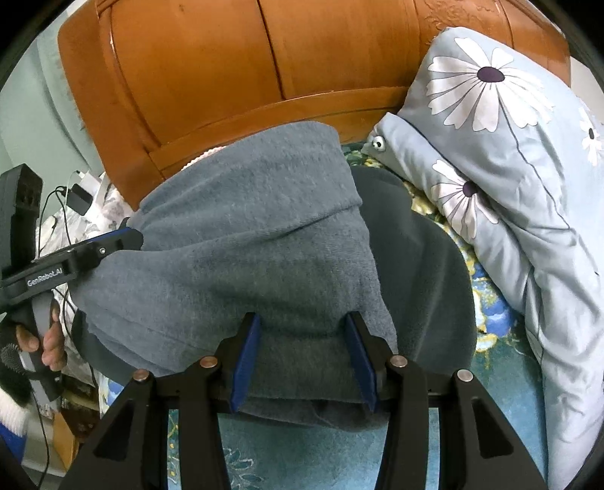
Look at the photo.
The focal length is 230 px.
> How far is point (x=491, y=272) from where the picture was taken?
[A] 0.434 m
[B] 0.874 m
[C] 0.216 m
C
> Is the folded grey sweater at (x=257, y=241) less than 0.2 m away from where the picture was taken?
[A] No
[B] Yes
B
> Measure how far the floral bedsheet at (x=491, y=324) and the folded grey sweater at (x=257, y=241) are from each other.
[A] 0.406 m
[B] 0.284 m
B
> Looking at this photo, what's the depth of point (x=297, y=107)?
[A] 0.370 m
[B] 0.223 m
A
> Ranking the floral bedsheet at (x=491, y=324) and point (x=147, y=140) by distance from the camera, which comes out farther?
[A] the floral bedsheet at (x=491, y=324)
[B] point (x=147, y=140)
B
